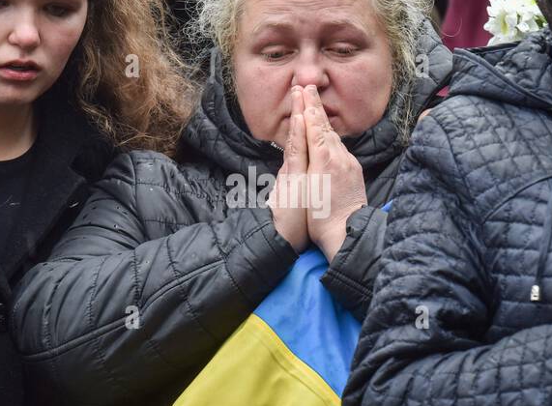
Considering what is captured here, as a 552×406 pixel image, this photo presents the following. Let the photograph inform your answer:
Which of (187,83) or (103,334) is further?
(187,83)

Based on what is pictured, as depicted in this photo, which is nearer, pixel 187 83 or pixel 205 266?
pixel 205 266

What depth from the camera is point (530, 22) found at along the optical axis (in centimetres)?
386

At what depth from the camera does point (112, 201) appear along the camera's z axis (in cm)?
359

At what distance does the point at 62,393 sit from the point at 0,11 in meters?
0.81

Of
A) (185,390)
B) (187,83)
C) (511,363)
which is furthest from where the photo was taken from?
(187,83)

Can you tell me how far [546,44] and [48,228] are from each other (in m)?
1.11

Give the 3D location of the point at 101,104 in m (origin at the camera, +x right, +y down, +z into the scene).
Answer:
(-0.38, -0.21, 3.84)

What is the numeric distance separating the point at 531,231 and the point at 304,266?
60cm

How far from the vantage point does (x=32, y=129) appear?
12.3ft

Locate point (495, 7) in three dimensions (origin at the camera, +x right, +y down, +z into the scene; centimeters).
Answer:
(49, -43, 392)

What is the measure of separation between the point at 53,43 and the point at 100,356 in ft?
2.34

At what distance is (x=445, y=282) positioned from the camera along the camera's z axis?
281cm

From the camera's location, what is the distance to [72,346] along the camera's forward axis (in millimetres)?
3279

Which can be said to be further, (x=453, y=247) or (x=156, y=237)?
(x=156, y=237)

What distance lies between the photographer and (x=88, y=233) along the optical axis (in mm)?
3514

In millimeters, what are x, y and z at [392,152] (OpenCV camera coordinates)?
(234, -102, 3569)

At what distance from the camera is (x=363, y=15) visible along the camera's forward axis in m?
3.62

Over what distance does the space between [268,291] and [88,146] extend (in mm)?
654

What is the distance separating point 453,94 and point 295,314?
20.1 inches

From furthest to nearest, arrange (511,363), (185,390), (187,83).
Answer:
(187,83)
(185,390)
(511,363)

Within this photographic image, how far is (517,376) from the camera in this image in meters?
2.73

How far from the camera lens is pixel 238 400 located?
124 inches
